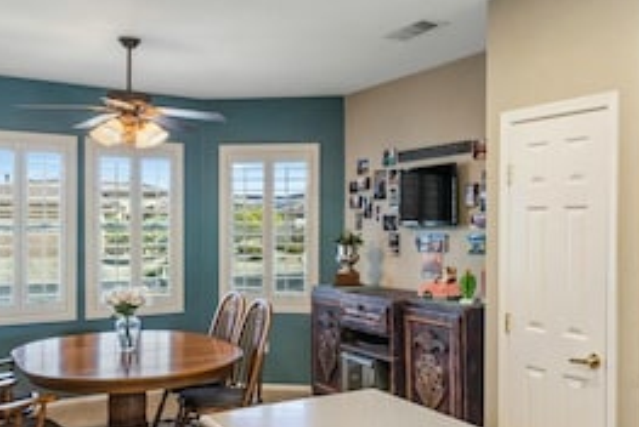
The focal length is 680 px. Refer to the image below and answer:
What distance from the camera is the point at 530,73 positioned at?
334cm

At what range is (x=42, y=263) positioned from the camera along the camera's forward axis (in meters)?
6.24

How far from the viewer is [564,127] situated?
3.15 metres

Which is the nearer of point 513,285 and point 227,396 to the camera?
point 513,285

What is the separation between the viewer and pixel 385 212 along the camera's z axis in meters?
5.90

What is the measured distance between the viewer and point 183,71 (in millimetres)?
5742

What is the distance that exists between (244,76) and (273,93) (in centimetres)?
71

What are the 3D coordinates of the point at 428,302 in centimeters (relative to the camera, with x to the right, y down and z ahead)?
(73, 58, 437)

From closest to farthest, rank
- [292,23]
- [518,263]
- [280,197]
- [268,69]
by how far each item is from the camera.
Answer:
1. [518,263]
2. [292,23]
3. [268,69]
4. [280,197]

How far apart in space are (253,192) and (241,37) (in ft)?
7.38

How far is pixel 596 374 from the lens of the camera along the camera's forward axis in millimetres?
2910

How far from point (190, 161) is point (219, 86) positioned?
2.89 feet

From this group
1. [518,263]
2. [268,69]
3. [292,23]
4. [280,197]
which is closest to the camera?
[518,263]

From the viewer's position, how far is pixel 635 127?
281 centimetres

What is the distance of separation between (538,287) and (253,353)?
2.03 metres

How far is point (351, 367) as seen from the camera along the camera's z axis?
5.18 meters

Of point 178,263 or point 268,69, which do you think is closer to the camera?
point 268,69

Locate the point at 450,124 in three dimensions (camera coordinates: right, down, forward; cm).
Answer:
(103, -68, 516)

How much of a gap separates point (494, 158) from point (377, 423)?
1.90 meters

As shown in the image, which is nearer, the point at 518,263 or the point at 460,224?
the point at 518,263

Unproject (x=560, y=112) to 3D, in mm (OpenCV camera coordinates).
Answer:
(1174, -487, 3164)

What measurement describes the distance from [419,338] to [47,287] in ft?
11.4

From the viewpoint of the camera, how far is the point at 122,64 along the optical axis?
5556 millimetres
